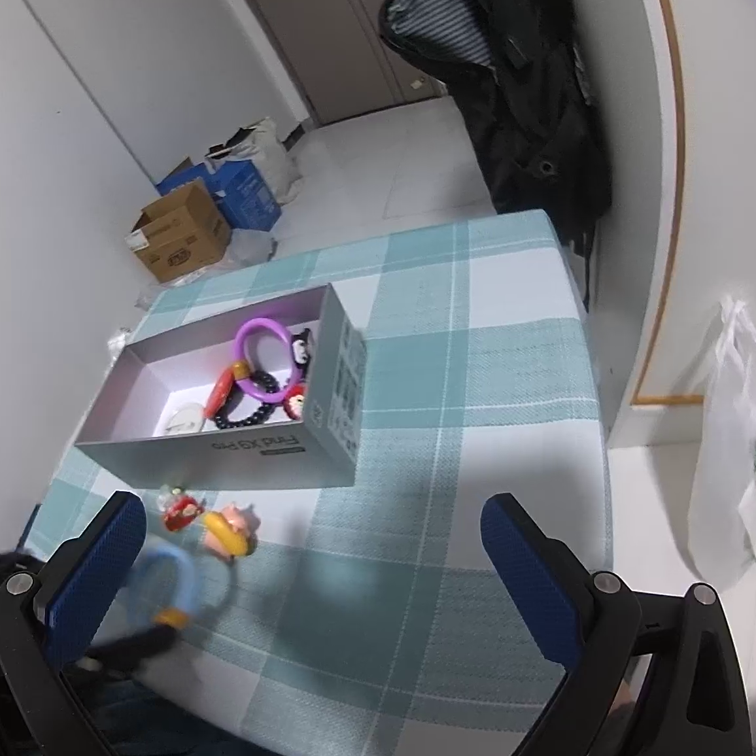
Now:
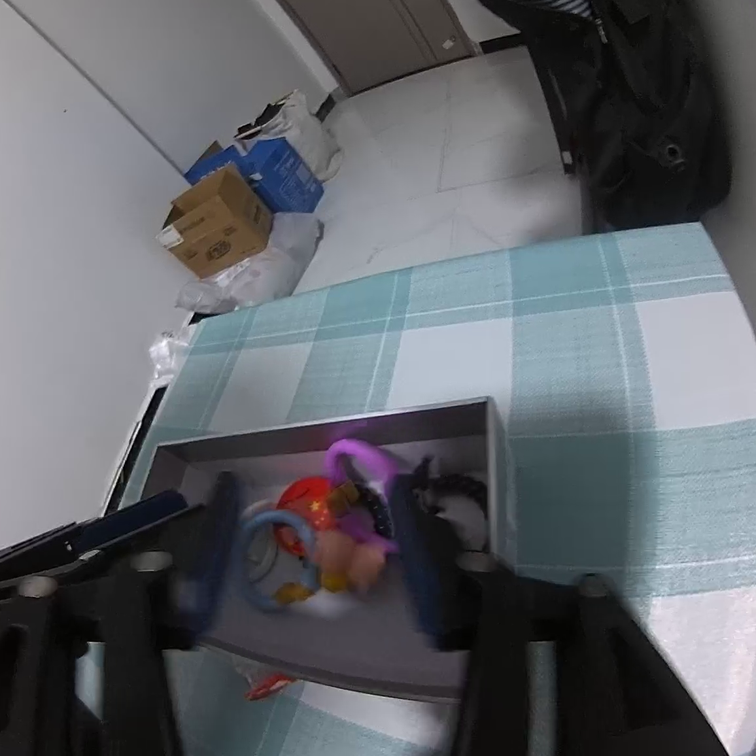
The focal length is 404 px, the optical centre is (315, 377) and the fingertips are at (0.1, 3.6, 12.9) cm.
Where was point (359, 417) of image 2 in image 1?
[255, 303]
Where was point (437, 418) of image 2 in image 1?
[301, 301]
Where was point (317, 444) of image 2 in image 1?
[231, 332]
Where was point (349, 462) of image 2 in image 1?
[251, 344]
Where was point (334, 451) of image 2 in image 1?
[241, 331]
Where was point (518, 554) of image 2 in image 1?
[365, 403]
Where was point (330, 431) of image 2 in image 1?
[239, 316]
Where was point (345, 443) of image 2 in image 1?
[249, 322]
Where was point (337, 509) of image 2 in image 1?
[238, 374]
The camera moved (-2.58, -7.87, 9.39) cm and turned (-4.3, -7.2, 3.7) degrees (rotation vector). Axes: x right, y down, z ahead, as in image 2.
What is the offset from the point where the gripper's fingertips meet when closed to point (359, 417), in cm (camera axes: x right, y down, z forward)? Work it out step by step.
Match in image 1: (255, 303)
Lens distortion: small
Corrected for the turn = (255, 303) rotated by (4.3, 7.2, -3.7) degrees = (300, 275)
Disparity in y = 275 − 417 = -142 px
Pixels from centre = 275 − 377 = -102 px
Depth = (focal length × move down − pixels from centre × move ahead) / disparity = (404 × (-7.87) − (-102) × 9.39) / (-142) = (-3179.48 − (-957.78)) / (-142) = -2221.7 / (-142) = 15.6 cm
Right of the camera = (x − centre x) × depth / focal length = (359 − 315) × 15.6 / 404 = 1.7 cm
Down from the camera = (y − centre y) × depth / focal length = (417 − 377) × 15.6 / 404 = 1.5 cm
Offset = (right, down, depth) − fingertips = (1.7, 1.5, 15.6) − (0.1, 3.6, 12.9) = (1.6, -2.1, 2.7) cm
Between the fingers? no
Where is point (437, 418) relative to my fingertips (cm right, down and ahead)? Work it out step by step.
Match in image 1: (301, 301)
Lens distortion: small
Corrected for the turn = (301, 301) rotated by (4.3, 7.2, -3.7) degrees = (346, 268)
Disparity in y = 268 − 418 = -150 px
Pixels from centre = 268 − 377 = -109 px
Depth = (focal length × move down − pixels from centre × move ahead) / disparity = (404 × (-7.87) − (-109) × 9.39) / (-150) = (-3179.48 − (-1023.51)) / (-150) = -2155.97 / (-150) = 14.4 cm
Right of the camera ≈ 4.5 cm
Down from the camera ≈ 1.5 cm
Offset = (right, down, depth) − fingertips = (4.5, 1.5, 14.4) − (0.1, 3.6, 12.9) = (4.4, -2.1, 1.5) cm
Between the fingers? no
